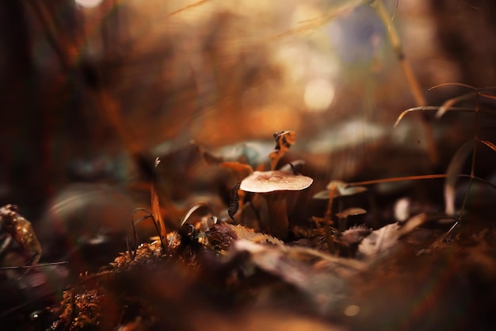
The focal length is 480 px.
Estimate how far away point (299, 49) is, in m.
0.391
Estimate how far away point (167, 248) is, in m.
0.264
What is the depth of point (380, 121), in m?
0.350
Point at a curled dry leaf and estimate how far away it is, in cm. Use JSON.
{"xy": [388, 236], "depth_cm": 22.7}
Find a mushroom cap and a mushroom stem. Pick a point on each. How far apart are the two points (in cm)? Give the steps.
Mushroom cap: at (274, 182), depth ≈ 26.4 cm
Mushroom stem: at (277, 214), depth ≈ 29.8 cm
Offset across the image ≈ 2.2 cm
Depth offset = 29.8 - 26.4 = 3.4 cm
Straight-line distance = √(offset across the image² + depth offset²) = √(2.2² + 3.4²) = 4.0 cm
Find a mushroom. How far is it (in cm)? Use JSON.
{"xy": [276, 194], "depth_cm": 29.0}
